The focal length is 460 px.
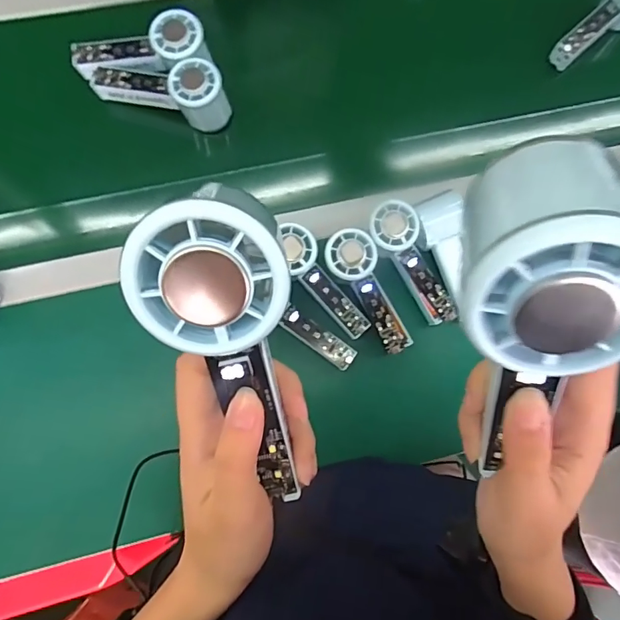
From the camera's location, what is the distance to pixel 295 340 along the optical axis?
0.520m

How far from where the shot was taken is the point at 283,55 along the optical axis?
2.394 ft

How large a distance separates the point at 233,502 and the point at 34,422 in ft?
1.569

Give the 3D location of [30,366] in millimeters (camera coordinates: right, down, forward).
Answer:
(-317, 72, 581)

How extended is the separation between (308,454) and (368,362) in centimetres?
29.4

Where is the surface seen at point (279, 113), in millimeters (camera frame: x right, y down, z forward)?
(-37, -297, 766)

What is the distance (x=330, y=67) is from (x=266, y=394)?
65.8 centimetres

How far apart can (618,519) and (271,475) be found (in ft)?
1.563

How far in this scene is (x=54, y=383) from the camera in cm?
59.3

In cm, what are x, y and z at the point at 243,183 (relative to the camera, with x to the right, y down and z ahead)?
(-9.7, -19.6, 79.5)

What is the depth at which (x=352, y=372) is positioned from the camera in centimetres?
52.6

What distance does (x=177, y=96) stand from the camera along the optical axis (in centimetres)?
55.9

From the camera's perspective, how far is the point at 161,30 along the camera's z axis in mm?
570

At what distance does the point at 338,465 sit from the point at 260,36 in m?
0.604

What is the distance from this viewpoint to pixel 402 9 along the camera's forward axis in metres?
0.691

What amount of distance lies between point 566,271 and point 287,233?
41.2 centimetres

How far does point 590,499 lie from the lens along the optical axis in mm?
520

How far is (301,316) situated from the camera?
1.708 ft
